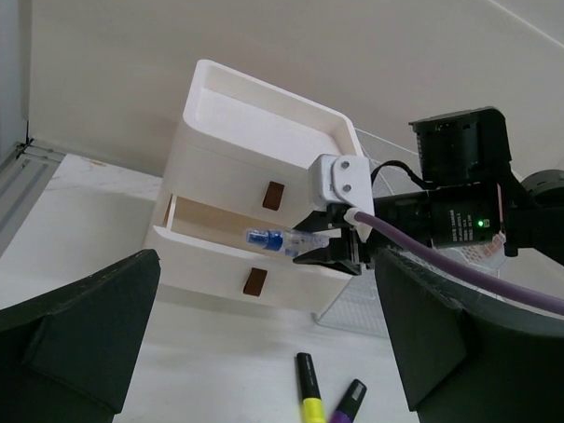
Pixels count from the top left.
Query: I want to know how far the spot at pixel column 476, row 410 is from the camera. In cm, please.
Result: 7.6 cm
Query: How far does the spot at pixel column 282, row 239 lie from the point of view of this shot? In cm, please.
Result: 40.9 cm
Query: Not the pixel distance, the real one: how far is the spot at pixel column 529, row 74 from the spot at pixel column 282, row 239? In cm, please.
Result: 69.5 cm
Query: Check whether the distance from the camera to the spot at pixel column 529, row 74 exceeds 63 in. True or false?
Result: false
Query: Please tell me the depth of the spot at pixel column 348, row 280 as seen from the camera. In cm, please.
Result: 49.1 cm
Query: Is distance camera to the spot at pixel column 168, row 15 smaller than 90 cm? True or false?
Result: true
